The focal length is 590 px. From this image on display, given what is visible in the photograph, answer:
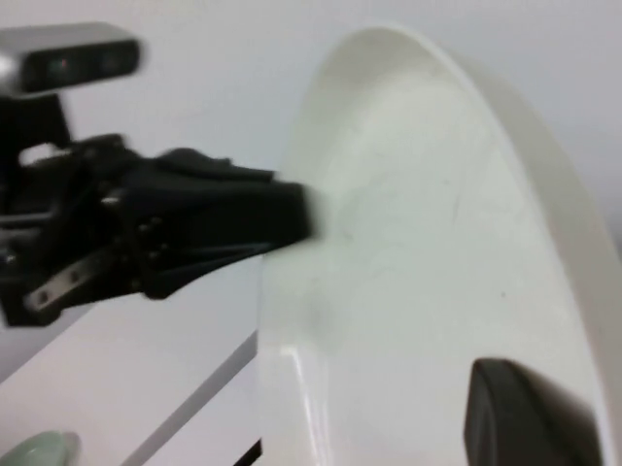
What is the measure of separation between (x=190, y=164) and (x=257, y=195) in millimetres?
27

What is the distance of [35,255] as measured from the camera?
0.684ft

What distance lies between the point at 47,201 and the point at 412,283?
133mm

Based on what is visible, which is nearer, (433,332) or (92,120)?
(433,332)

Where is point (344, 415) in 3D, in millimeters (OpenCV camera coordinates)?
(13, 64, 222)

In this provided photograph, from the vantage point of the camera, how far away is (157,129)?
755mm

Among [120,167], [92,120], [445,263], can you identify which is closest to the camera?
[445,263]

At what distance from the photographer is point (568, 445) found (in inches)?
3.36

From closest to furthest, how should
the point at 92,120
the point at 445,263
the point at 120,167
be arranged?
the point at 445,263
the point at 120,167
the point at 92,120

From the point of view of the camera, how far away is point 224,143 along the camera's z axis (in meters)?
0.724

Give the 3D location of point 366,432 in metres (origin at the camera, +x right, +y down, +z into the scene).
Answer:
(0.020, 0.065, 0.207)

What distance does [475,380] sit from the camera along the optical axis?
0.112 metres

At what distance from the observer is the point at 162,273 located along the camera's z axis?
227 millimetres

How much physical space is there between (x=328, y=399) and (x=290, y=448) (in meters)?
0.028

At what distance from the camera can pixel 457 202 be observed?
150mm

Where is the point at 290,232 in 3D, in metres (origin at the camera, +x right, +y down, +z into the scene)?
(-0.007, -0.005, 0.224)

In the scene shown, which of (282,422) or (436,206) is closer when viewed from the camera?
(436,206)

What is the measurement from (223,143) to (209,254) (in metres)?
0.519

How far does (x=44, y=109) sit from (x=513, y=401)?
209 millimetres

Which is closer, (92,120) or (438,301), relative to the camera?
(438,301)

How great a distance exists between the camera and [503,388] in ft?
0.332

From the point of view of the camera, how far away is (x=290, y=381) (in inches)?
9.86

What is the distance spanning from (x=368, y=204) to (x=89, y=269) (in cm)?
10.8
